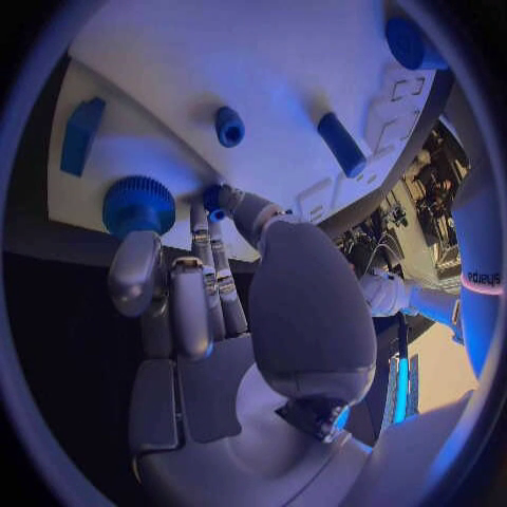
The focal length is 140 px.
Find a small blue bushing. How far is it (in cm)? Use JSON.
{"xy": [229, 127], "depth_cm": 5.4}
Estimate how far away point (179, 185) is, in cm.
10.0
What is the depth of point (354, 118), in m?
0.079
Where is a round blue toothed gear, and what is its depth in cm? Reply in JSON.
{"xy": [134, 203], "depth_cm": 8.1}
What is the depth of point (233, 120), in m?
0.053
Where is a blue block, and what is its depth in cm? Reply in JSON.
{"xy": [342, 145], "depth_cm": 6.8}
